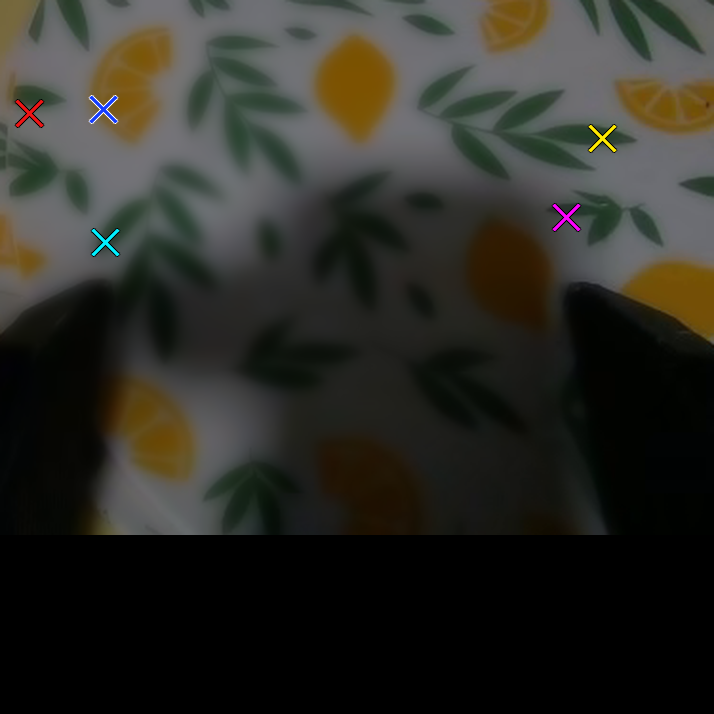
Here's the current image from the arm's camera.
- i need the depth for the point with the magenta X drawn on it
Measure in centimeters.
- 11.5 centimetres
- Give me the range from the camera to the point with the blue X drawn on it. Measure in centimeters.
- 11.6 centimetres
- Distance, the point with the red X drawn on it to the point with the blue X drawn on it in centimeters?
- 1.4 centimetres
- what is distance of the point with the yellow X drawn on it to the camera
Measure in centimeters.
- 12.0 centimetres
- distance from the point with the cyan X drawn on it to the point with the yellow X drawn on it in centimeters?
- 7.8 centimetres
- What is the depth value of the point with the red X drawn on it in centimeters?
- 11.9 centimetres
